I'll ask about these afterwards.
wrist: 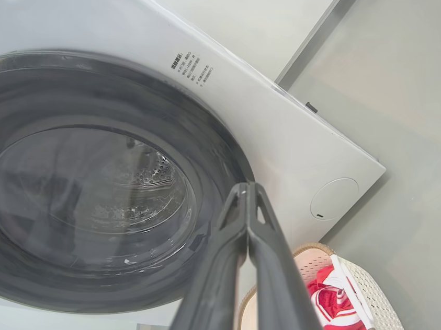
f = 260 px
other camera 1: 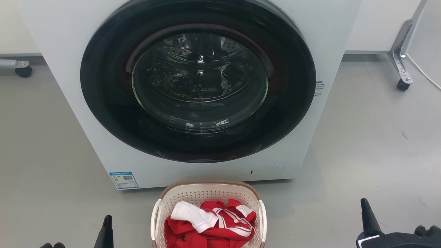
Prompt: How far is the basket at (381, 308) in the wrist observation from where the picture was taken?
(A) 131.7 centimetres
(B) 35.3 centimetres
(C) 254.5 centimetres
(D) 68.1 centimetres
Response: (B)

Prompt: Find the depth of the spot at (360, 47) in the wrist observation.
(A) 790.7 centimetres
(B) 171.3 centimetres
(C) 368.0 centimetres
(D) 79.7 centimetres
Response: (D)

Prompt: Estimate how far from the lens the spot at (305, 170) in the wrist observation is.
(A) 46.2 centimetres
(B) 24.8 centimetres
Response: (A)

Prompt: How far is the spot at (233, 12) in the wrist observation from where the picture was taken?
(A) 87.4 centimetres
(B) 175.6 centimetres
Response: (A)

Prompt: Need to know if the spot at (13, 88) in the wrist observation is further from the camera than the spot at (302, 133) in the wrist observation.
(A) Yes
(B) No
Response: (B)

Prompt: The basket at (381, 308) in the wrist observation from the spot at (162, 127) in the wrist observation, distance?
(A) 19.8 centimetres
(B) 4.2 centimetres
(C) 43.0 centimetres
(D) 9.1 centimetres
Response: (C)

